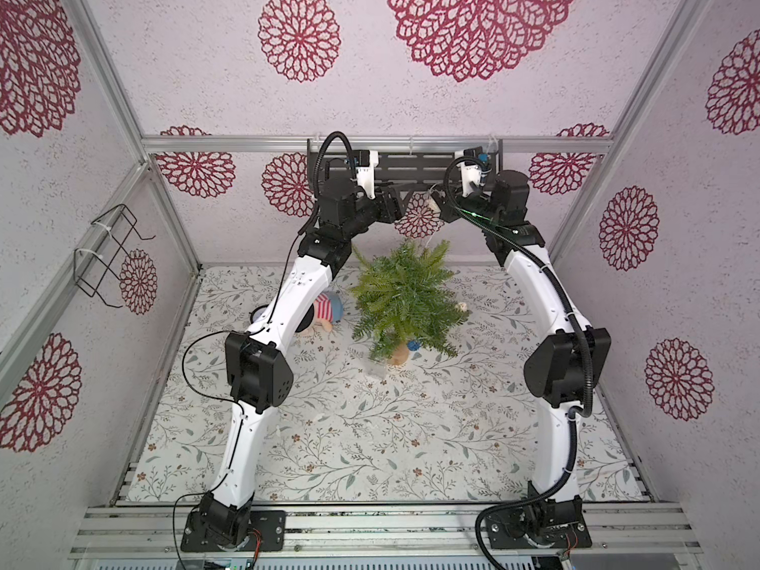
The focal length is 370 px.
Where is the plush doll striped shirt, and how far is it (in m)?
(328, 306), 1.047 m
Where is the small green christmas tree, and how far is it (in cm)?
(404, 297), 76.4 cm
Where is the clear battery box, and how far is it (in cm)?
(370, 368), 96.2 cm
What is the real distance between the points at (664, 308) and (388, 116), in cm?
76.7
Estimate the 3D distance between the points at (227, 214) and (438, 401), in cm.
80.4
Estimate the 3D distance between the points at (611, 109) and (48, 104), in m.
1.196
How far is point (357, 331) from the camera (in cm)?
82.8
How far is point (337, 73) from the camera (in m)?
0.840
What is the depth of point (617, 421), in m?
0.956
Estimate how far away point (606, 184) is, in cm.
101.3
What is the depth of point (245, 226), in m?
1.162
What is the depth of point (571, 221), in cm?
113.1
